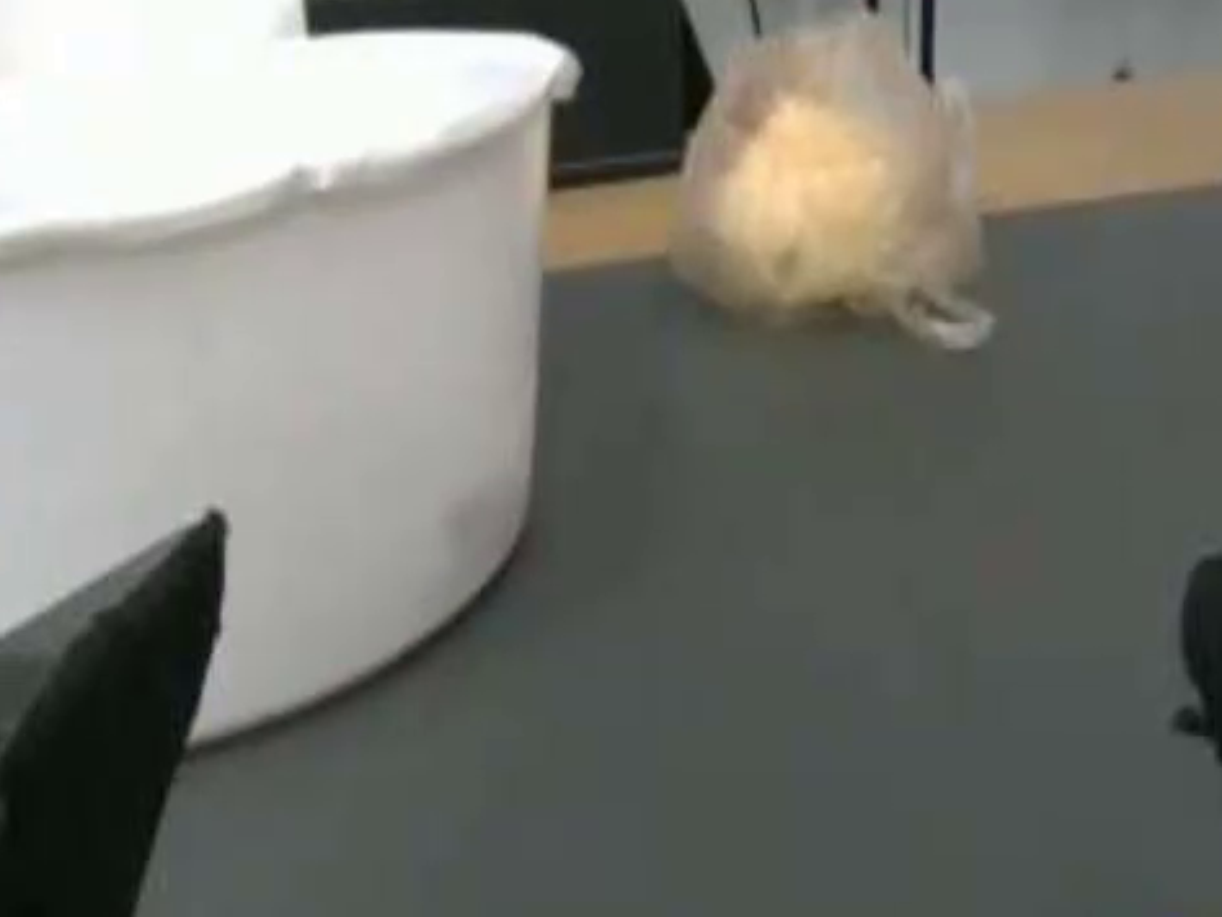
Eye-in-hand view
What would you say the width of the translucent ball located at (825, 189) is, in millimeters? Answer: 108mm.
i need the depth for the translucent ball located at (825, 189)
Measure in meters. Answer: 0.449m.
